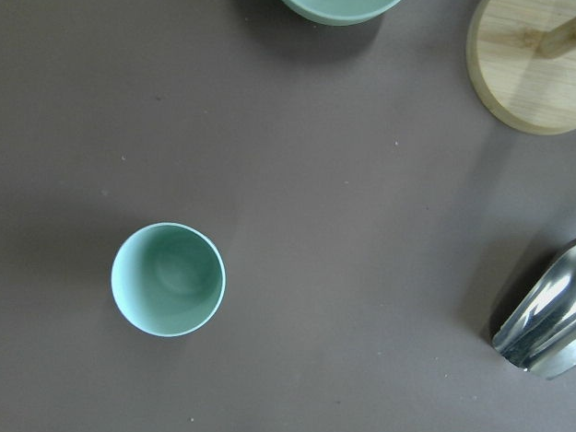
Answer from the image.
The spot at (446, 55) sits 37.7 centimeters from the camera.
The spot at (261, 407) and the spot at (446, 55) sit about 35.4 centimeters from each other.
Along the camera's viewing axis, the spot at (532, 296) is 36.0 centimeters out.
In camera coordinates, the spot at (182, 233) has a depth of 35.1 centimeters.
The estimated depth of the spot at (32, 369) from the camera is 36.4 centimeters.
